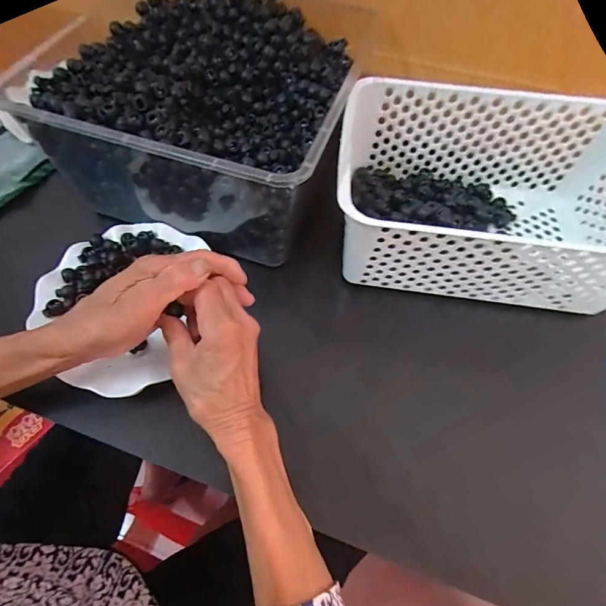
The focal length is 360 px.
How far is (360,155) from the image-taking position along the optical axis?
46.2 cm

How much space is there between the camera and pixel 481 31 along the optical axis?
1.667 feet

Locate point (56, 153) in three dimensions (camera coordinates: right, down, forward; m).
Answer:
(-0.246, -0.148, 0.355)

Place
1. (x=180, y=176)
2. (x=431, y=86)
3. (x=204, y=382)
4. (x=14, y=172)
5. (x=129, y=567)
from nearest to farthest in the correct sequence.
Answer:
(x=204, y=382)
(x=180, y=176)
(x=129, y=567)
(x=431, y=86)
(x=14, y=172)

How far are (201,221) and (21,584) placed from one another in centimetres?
37.0

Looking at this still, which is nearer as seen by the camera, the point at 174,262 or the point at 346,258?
the point at 174,262

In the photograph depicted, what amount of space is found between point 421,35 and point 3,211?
1.864ft

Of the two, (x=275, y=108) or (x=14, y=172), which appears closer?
(x=275, y=108)

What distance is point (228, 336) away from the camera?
252mm

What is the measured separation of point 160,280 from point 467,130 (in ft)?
1.244

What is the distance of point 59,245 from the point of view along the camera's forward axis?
0.420 m

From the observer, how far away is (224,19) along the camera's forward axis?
1.337 feet

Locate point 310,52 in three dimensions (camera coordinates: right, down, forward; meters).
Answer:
(0.006, -0.270, 0.404)

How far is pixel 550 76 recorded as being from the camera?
575 millimetres

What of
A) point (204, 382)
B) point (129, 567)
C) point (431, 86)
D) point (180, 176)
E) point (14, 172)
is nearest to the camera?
point (204, 382)

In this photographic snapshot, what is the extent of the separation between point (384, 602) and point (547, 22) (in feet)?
3.902

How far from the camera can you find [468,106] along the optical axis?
40.4 centimetres

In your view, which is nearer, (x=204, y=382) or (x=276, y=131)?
(x=204, y=382)

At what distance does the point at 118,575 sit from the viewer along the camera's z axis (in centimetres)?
34.1

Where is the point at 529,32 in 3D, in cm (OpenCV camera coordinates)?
(30.7, -36.7, 52.8)

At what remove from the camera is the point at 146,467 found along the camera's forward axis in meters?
0.798

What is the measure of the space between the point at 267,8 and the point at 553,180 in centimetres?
38.7

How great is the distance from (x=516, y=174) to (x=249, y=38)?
348 millimetres
